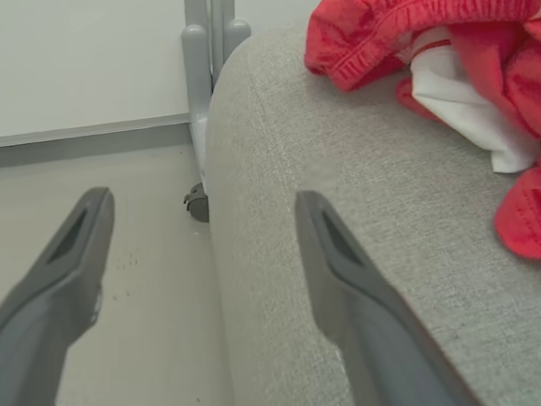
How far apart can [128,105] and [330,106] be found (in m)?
0.52

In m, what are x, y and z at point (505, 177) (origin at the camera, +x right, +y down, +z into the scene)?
(0.117, -0.014, 0.255)

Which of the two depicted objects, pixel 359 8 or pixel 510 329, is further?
pixel 359 8

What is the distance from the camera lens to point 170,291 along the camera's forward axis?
61.4cm

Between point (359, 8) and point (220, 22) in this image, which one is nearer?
point (359, 8)

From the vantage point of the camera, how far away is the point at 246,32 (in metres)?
0.70

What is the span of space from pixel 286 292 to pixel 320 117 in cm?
12.6

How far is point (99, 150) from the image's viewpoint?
0.82 metres

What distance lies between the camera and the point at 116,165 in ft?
2.60

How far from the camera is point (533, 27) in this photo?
0.21m

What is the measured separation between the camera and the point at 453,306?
0.21 meters

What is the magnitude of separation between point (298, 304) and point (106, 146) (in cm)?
67.2

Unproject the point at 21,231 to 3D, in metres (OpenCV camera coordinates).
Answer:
(-0.394, 0.049, 0.674)

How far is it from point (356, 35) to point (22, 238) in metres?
0.60

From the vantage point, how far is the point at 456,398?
7.1 centimetres

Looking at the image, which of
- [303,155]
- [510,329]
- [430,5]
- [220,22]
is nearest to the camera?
[510,329]

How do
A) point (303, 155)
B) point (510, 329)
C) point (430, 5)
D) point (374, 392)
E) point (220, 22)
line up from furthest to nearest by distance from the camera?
point (220, 22), point (303, 155), point (430, 5), point (510, 329), point (374, 392)

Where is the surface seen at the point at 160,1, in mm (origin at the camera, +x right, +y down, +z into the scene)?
(-163, -300, 645)

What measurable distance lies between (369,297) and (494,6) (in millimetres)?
186

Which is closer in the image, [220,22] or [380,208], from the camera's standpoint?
[380,208]

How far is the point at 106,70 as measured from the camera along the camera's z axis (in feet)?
2.28

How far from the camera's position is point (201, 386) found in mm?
530

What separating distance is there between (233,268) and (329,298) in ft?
0.78
